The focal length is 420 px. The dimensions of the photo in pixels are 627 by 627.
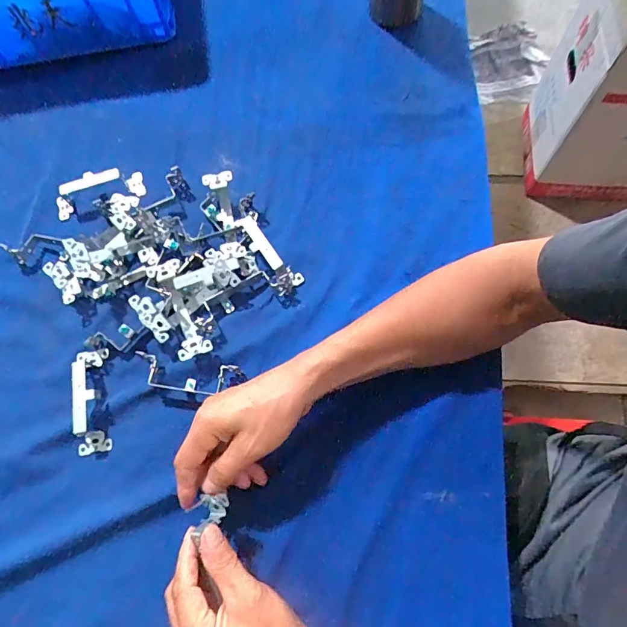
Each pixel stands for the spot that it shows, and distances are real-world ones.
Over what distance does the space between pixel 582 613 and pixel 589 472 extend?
0.444ft

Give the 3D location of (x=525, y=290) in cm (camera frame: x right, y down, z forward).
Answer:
(18.3, -2.0, 36.6)

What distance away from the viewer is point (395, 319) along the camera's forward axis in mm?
373

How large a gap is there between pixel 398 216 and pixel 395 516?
0.35 metres

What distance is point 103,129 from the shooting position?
55.5 centimetres

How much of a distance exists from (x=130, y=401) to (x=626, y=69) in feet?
3.47

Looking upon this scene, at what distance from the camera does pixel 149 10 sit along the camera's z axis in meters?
0.53

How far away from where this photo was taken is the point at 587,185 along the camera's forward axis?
1091 millimetres

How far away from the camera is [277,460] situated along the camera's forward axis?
1.308 ft

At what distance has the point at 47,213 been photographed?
49.8cm

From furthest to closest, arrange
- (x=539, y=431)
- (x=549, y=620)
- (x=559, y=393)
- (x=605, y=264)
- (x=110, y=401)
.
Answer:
(x=559, y=393)
(x=539, y=431)
(x=110, y=401)
(x=549, y=620)
(x=605, y=264)

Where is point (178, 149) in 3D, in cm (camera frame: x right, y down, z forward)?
(-17.6, -21.2, 54.9)

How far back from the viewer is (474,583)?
368 millimetres

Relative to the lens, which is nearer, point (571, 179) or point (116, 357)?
point (116, 357)

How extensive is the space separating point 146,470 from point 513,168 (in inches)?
46.69

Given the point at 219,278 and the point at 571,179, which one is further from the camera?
the point at 571,179

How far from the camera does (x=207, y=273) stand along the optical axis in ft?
1.45

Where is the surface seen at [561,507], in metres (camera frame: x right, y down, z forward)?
(0.249, 0.195, 0.425)

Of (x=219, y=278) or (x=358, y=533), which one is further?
(x=219, y=278)

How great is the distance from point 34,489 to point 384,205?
490mm

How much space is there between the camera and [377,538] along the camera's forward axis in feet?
1.26

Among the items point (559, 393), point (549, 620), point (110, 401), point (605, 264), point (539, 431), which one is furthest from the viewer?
point (559, 393)

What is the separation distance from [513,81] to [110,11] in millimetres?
1467
